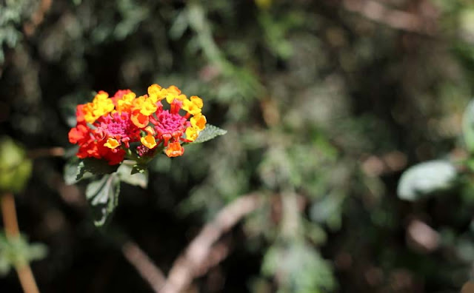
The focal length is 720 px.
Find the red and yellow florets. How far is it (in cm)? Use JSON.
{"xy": [137, 124], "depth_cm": 20.5}
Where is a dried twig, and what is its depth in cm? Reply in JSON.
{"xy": [47, 152], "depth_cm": 27.5}
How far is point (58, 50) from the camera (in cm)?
30.4
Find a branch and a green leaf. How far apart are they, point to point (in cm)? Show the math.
Branch: pixel (144, 265), depth ≈ 32.7 cm
Green leaf: pixel (426, 179), depth ≈ 28.3 cm
Offset across the image ≈ 12.4 cm
Depth offset = 32.7 − 28.3 = 4.4 cm
Straight-line distance = √(offset across the image² + depth offset²) = √(12.4² + 4.4²) = 13.2 cm
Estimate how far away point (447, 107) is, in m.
0.367
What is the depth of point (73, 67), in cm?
30.4
